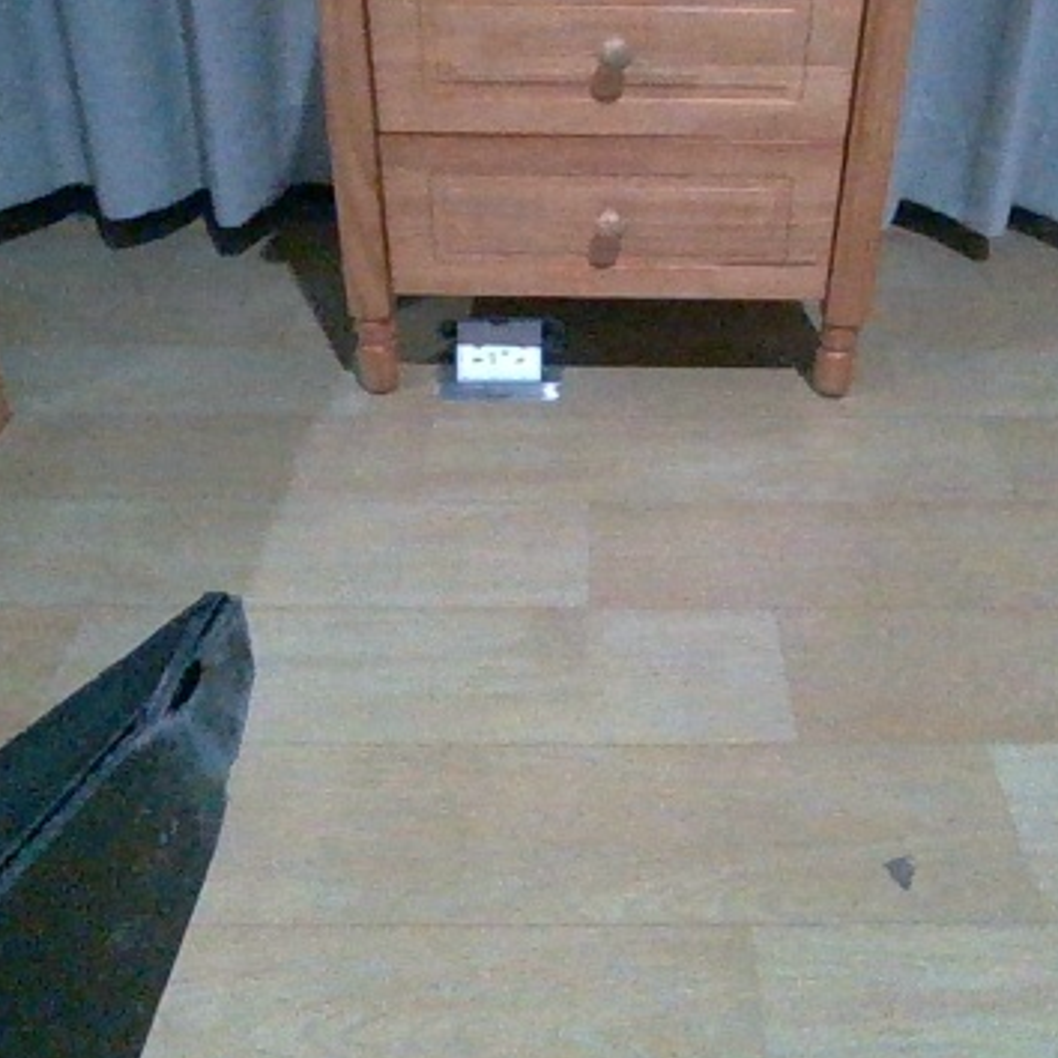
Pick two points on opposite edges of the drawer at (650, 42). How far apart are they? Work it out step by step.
True size ≈ 36.6 cm
Edges: (373, 37), (857, 46)
Size in pixels = √((857 − 373)² + (46 − 37)²) = 484 px
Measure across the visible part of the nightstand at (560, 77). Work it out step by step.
True size ≈ 43.9 cm
Edges: (328, 76), (905, 79)
Size in pixels = √((905 − 328)² + (79 − 76)²) = 577 px
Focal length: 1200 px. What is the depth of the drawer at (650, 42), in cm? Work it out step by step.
Distance from the camera = focal length × true size ÷ size in pixels = 1200 × 36.6 ÷ 484 = 90.7 cm
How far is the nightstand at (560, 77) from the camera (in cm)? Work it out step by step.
Distance from the camera = focal length × true size ÷ size in pixels = 1200 × 43.9 ÷ 577 = 91.3 cm
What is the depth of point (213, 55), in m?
1.165
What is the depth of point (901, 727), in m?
0.780
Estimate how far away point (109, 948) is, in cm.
8.0
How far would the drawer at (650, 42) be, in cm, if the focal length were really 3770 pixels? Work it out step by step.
Distance from the camera = focal length × true size ÷ size in pixels = 3770 × 36.6 ÷ 484 = 285.1 cm
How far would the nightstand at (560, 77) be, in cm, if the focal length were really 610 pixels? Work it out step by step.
Distance from the camera = focal length × true size ÷ size in pixels = 610 × 43.9 ÷ 577 = 46.4 cm
